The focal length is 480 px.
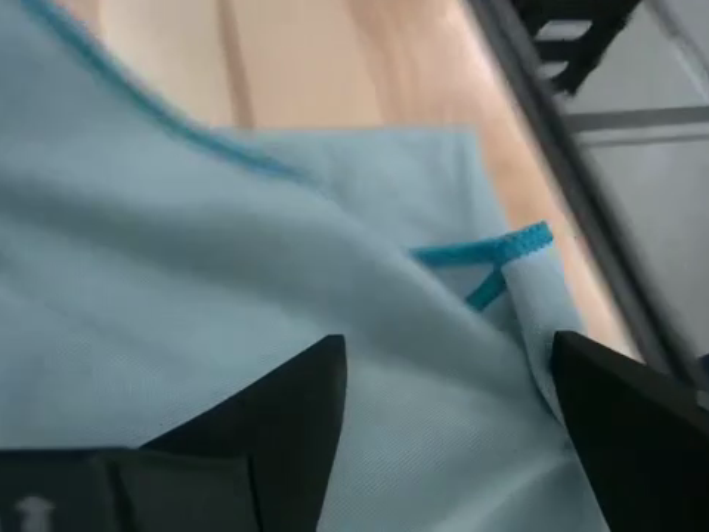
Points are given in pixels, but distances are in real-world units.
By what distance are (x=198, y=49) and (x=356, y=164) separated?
0.09m

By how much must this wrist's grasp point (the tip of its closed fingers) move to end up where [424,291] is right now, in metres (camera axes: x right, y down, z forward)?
(-0.005, -0.014, 0.003)

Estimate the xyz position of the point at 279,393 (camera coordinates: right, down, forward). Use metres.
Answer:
(-0.011, 0.020, 0.075)

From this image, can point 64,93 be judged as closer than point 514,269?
No

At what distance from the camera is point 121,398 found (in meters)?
0.10

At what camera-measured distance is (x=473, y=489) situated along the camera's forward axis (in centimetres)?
9.7

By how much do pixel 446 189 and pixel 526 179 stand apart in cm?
5.0

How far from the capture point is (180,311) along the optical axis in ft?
0.37

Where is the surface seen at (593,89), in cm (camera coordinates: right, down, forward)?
(77.0, -57.1, 147.0)

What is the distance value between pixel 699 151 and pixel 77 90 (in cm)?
176.1

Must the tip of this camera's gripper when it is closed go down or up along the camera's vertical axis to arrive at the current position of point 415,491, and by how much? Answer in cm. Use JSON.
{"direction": "down", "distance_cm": 2.6}

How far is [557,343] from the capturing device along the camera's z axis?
9.8cm

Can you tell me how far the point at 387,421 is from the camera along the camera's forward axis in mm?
101

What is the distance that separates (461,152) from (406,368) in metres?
0.07

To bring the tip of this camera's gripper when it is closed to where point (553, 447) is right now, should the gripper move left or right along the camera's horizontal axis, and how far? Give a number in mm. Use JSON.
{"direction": "right", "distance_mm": 23}

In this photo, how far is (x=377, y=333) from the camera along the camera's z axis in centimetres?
11.1

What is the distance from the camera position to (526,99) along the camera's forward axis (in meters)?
0.19

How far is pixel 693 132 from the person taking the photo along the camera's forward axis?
1444 mm

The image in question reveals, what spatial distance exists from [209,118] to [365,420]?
0.11 metres

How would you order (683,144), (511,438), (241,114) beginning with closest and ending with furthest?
(511,438) < (241,114) < (683,144)

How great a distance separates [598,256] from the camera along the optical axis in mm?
157

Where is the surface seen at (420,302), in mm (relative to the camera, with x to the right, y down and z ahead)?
(15, 8, 110)

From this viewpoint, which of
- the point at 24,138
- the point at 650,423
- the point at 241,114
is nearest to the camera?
the point at 650,423

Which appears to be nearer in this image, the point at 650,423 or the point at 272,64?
the point at 650,423

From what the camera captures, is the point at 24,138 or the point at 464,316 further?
the point at 24,138

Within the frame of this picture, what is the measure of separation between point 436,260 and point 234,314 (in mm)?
51

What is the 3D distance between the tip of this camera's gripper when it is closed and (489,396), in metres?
0.01
